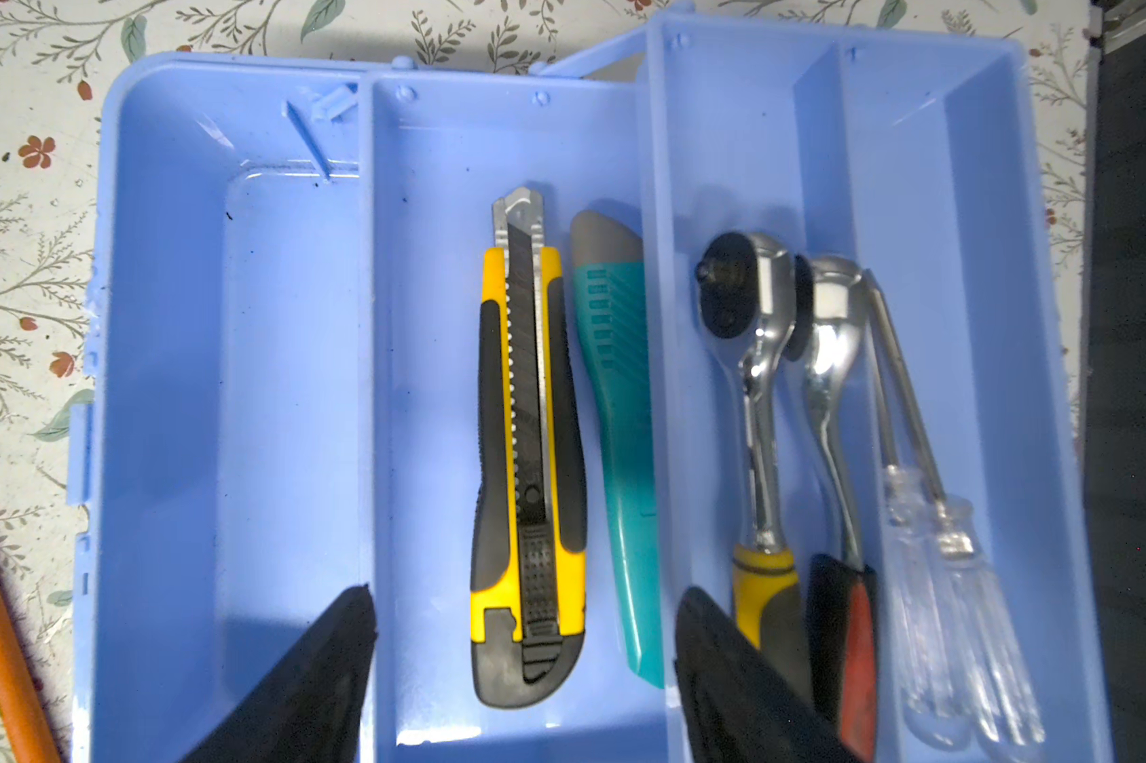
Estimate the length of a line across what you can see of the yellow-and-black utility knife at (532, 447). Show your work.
True span ≈ 3.5 cm
Opposite edges: (479, 447), (581, 448)
Span in the image = sqrt((581 - 479)^2 + (448 - 447)^2) = 102 px
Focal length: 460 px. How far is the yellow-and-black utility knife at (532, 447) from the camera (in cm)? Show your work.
Distance = focal length * true span / span in the image = 460 * 3.5 / 102 = 15.8 cm
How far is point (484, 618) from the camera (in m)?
0.15
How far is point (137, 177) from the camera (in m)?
0.17
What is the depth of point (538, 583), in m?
0.15
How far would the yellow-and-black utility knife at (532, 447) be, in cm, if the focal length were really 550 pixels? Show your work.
Distance = focal length * true span / span in the image = 550 * 3.5 / 102 = 18.9 cm
